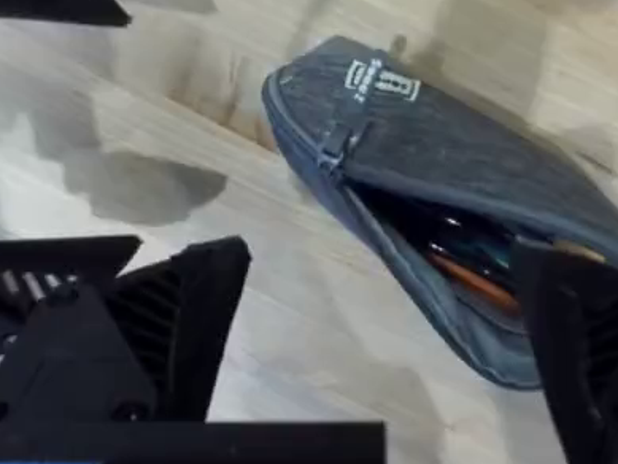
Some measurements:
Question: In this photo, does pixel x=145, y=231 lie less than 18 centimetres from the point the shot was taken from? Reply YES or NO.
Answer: NO

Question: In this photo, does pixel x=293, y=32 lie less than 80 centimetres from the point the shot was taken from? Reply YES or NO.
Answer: YES

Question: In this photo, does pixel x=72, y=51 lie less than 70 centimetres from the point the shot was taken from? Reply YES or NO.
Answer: YES

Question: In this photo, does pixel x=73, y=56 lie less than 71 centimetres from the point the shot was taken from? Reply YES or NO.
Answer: YES

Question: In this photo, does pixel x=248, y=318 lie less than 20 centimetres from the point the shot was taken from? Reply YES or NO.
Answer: NO

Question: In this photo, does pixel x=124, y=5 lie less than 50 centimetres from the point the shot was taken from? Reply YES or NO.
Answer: YES

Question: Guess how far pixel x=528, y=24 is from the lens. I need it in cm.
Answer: 30.8 centimetres

